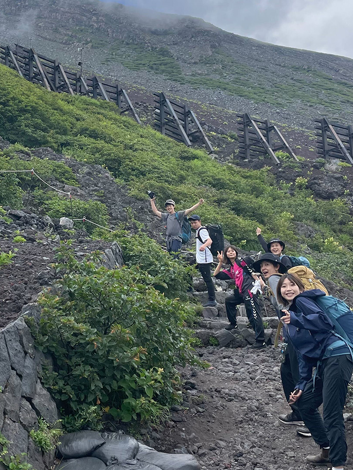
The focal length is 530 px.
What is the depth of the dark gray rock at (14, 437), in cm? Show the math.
Edges: (7, 416), (19, 453)
Real size ~ 30.2 cm
Size in pixels = sqrt((19 - 7)**2 + (453 - 416)**2) = 39 px
Depth = focal length * real size / size in pixels = 530 * 30.2 / 39 = 410.4 cm
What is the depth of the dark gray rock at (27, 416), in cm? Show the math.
Edges: (20, 403), (36, 426)
Real size ~ 23.3 cm
Size in pixels = sqrt((36 - 20)**2 + (426 - 403)**2) = 28 px
Depth = focal length * real size / size in pixels = 530 * 23.3 / 28 = 441.0 cm
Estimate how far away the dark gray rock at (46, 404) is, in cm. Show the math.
Edges: (35, 386), (58, 418)
Real size ~ 34.1 cm
Size in pixels = sqrt((58 - 35)**2 + (418 - 386)**2) = 39 px
Depth = focal length * real size / size in pixels = 530 * 34.1 / 39 = 463.4 cm
